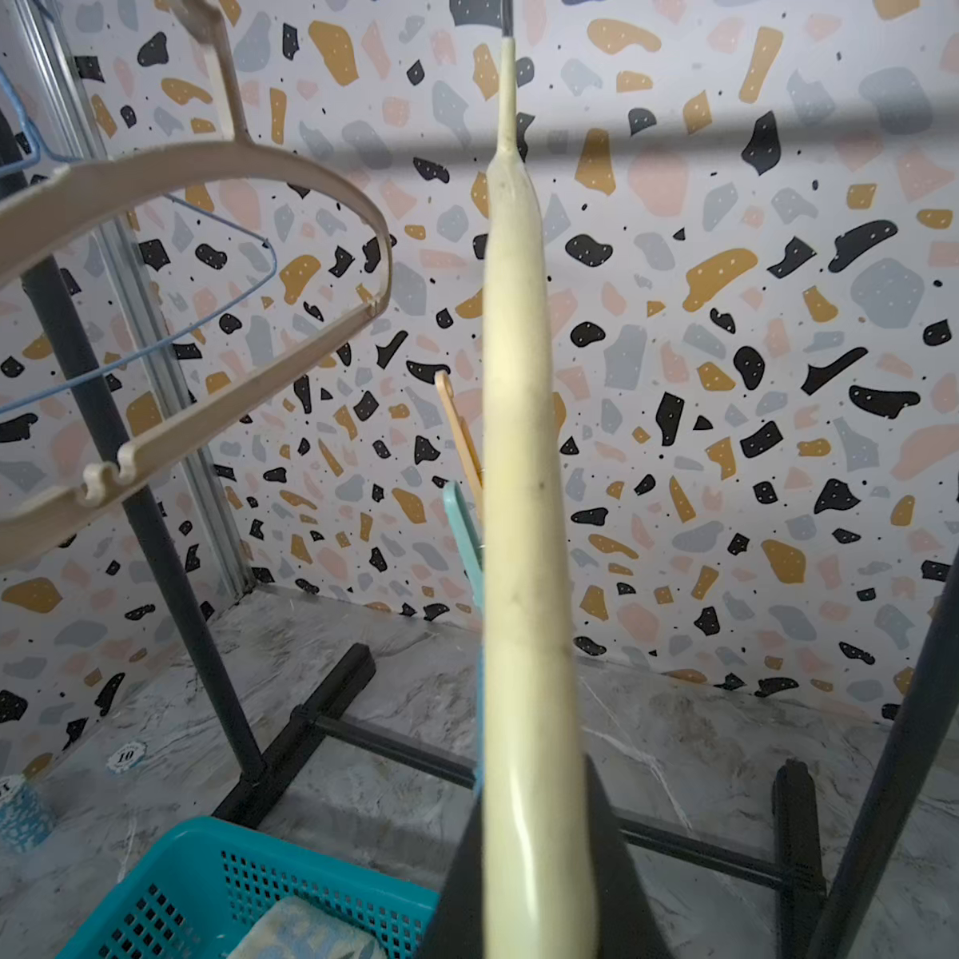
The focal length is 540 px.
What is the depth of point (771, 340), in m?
0.510
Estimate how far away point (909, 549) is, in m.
0.547
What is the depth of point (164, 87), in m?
0.616
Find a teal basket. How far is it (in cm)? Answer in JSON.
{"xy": [213, 873], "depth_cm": 47.9}
